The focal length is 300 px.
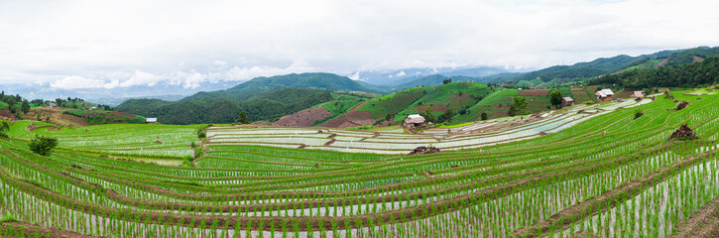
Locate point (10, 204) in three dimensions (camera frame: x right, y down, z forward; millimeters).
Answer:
(-17288, 4248, 14812)

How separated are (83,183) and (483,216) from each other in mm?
23135

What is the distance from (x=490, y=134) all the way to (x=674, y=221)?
44.3 meters

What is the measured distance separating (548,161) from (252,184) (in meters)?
21.9

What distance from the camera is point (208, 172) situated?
97.9 feet

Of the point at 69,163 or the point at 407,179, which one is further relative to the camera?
the point at 69,163

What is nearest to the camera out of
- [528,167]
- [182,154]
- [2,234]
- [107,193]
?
[2,234]

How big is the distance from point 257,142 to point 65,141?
37.6 m

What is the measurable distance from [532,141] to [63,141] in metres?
80.2

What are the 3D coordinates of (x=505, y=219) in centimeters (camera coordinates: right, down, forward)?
(565, 390, 1159)

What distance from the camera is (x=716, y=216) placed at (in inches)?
393

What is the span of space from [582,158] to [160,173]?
1409 inches

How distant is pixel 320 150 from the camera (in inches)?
1676

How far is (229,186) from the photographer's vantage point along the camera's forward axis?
22.1 m

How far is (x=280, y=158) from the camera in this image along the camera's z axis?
1527 inches

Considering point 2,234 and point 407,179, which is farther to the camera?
point 407,179

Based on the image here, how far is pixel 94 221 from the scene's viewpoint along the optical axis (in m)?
13.1

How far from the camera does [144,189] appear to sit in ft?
62.3

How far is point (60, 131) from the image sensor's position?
7194cm

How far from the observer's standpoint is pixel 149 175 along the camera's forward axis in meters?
27.0

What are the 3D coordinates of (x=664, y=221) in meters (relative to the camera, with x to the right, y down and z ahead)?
(10.36, 3.48, 10.15)

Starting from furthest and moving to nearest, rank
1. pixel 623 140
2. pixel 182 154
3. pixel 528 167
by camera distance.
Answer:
pixel 182 154
pixel 623 140
pixel 528 167

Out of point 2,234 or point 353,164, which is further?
point 353,164
